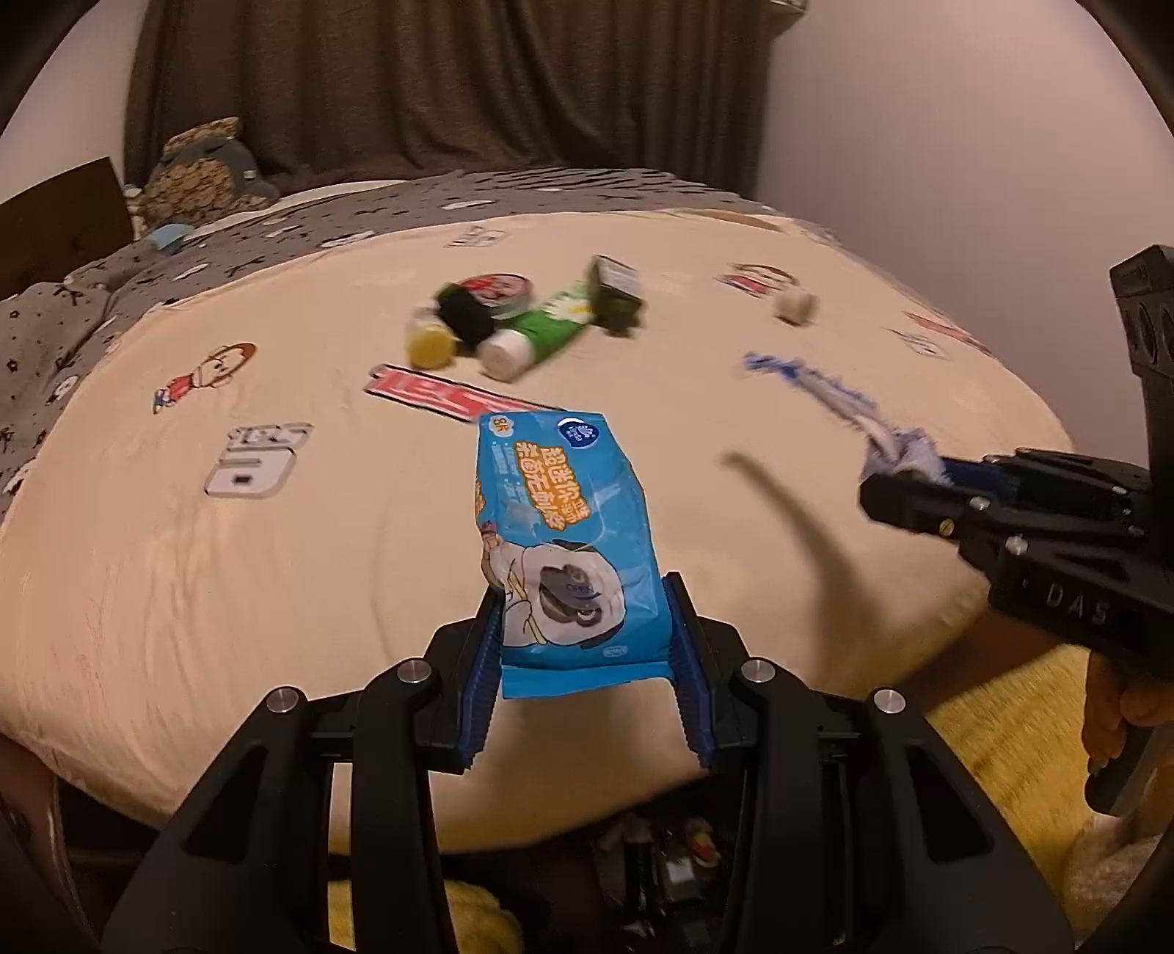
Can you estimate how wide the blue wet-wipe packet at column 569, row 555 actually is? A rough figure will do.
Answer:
4 centimeters.
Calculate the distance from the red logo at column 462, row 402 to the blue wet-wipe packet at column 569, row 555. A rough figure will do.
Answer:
18 centimeters.
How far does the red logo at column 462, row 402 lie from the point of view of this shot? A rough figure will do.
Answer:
26 centimeters.
